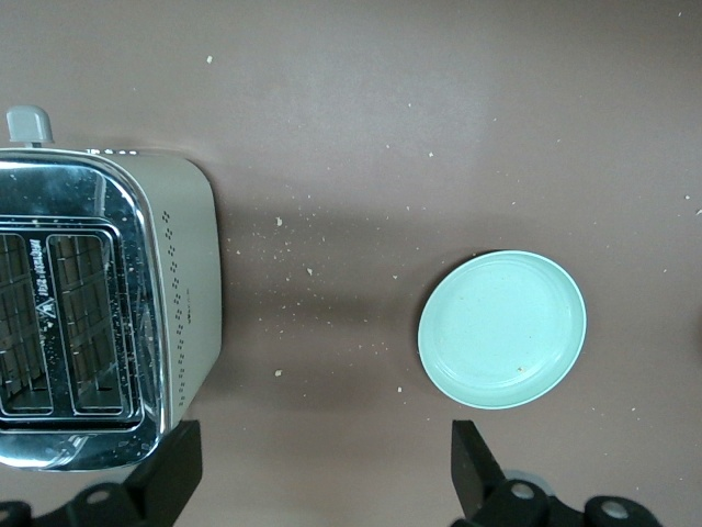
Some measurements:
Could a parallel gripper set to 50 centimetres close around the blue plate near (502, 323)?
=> Yes.
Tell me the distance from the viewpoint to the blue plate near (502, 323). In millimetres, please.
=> About 510 millimetres.
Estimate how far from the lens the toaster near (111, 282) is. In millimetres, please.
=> About 295 millimetres.
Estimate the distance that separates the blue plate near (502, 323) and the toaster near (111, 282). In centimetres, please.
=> About 41.3 centimetres.
